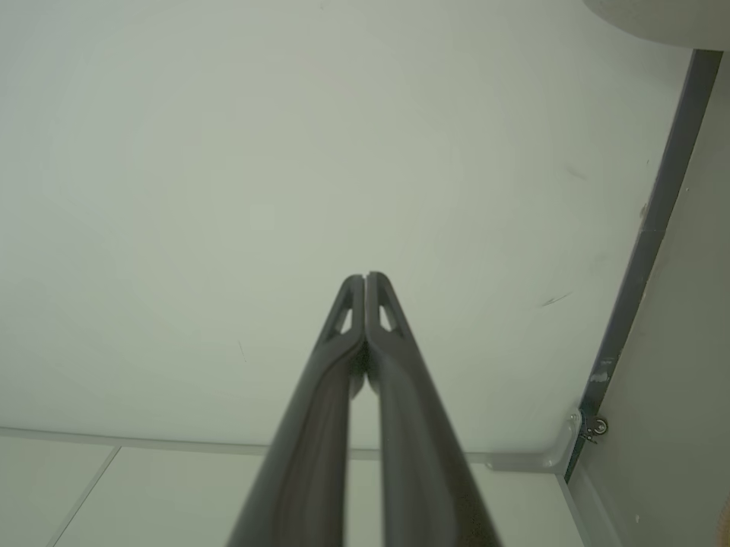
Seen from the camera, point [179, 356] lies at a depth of 84 cm.
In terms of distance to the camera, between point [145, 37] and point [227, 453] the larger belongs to point [227, 453].
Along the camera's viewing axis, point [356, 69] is 62 cm out.
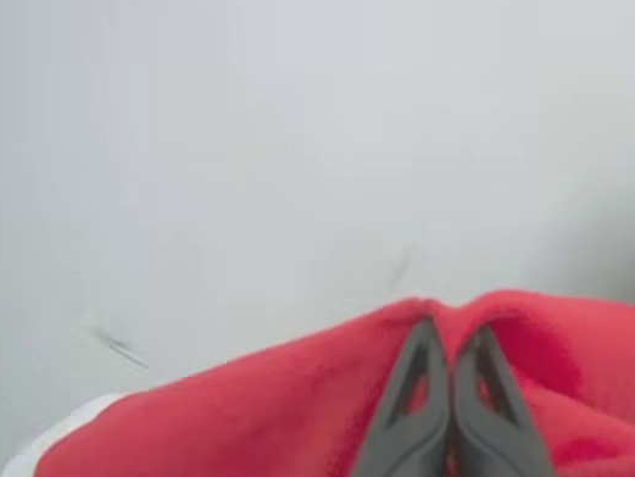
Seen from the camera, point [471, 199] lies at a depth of 61 cm.
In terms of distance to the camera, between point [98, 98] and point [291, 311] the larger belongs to point [291, 311].
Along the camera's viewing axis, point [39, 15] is 47 cm out.
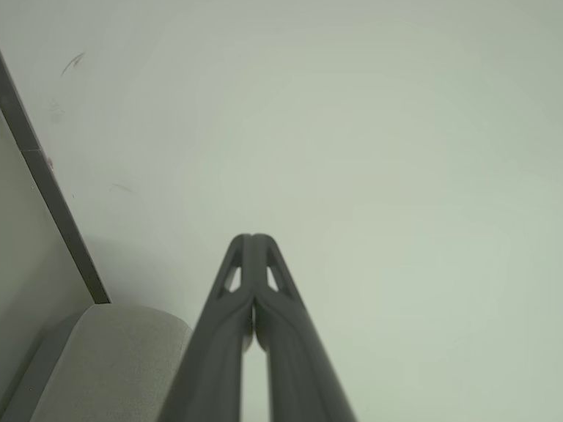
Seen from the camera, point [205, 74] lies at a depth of 65 cm.
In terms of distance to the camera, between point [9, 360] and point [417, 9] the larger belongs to point [9, 360].
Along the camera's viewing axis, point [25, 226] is 76 cm out.
